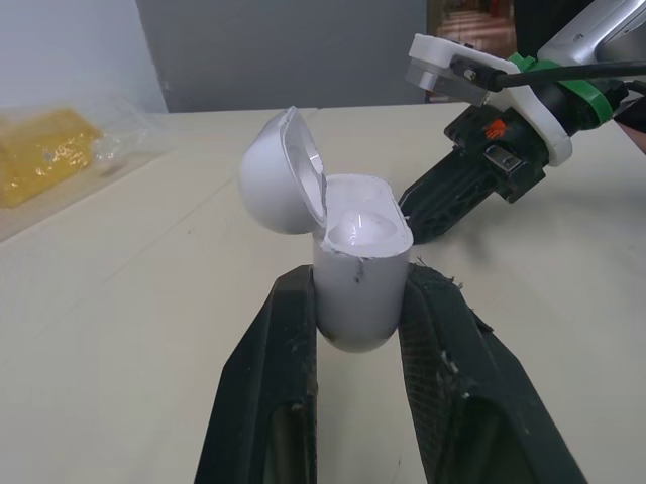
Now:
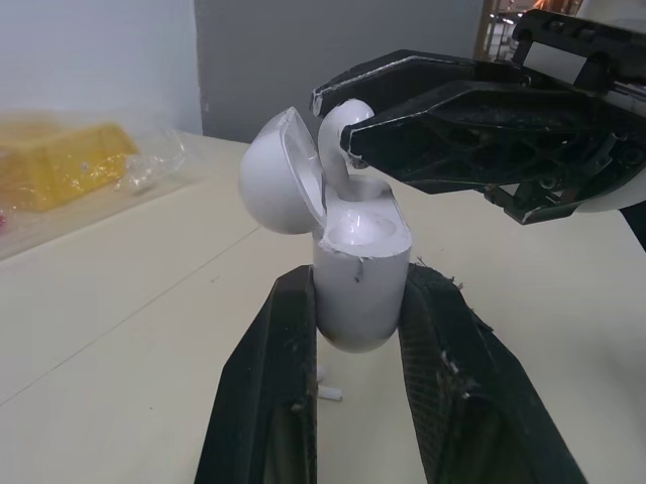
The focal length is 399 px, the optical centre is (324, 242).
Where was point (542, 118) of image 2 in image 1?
moved
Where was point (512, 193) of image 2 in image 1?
moved
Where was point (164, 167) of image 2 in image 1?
[128, 142]
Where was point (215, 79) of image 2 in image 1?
[168, 52]
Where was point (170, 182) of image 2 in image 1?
[138, 157]
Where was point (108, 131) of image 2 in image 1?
[63, 115]
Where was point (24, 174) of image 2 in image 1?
out of view
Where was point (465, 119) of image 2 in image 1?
moved
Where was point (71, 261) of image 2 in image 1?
[47, 243]
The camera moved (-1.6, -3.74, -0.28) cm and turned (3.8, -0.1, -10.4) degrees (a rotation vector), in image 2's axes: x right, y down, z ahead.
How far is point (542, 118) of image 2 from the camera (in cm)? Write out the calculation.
In image 1: it moved, so can't triangulate
Estimated depth ≈ 9.6 cm
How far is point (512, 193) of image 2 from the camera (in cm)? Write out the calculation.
In image 1: it moved, so can't triangulate
Estimated depth ≈ 12.8 cm
